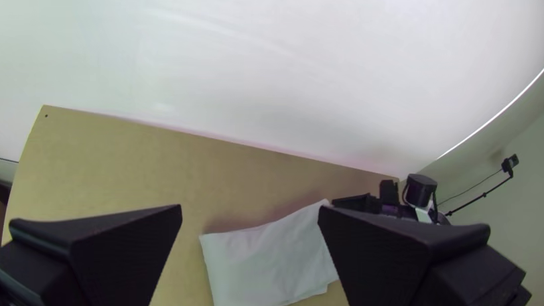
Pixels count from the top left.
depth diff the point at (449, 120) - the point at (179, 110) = 19.9 centimetres
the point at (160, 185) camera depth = 38.8 centimetres
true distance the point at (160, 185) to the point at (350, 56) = 42.1 centimetres
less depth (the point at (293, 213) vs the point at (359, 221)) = The point at (359, 221)
